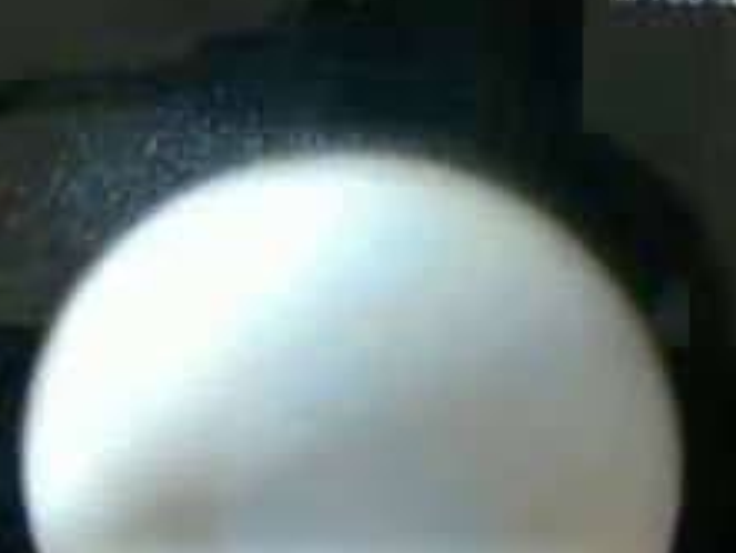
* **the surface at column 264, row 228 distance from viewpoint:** 91 mm
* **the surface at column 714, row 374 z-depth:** 94 mm
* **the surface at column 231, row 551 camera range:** 94 mm
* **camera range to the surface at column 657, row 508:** 96 mm
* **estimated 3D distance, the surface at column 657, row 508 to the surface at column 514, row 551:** 13 mm
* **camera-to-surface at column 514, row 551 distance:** 95 mm
